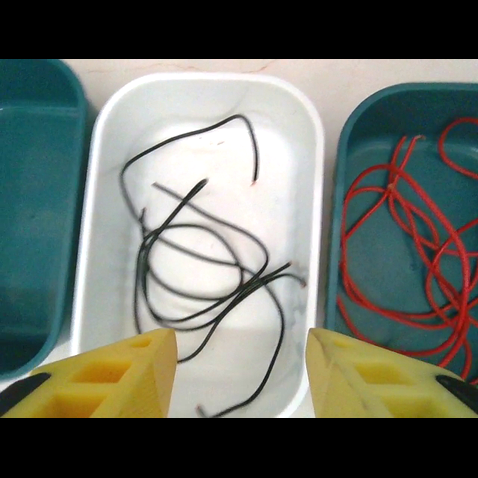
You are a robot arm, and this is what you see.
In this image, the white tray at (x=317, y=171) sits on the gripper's right.
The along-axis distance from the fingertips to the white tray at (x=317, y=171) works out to 126 millimeters.
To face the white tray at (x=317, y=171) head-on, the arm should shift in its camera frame up.
